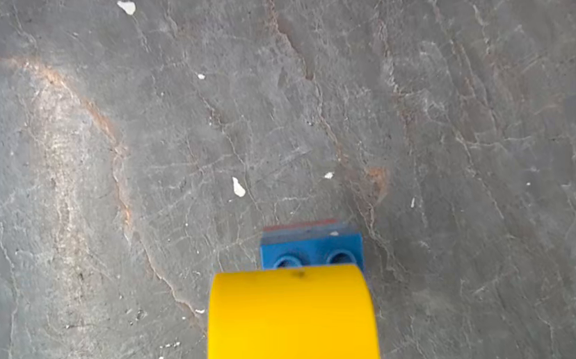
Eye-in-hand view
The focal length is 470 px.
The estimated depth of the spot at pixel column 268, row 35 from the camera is 27.7 cm.
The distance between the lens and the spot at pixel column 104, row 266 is 27.3 cm.
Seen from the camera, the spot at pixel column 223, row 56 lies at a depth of 27.6 cm.
